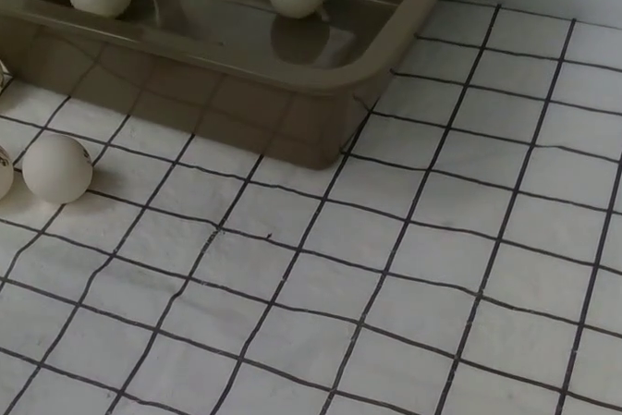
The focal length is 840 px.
Question: Is the ball at (56, 162)'s width under 100mm? Write 1 for yes and 0 for no.
Answer: 1

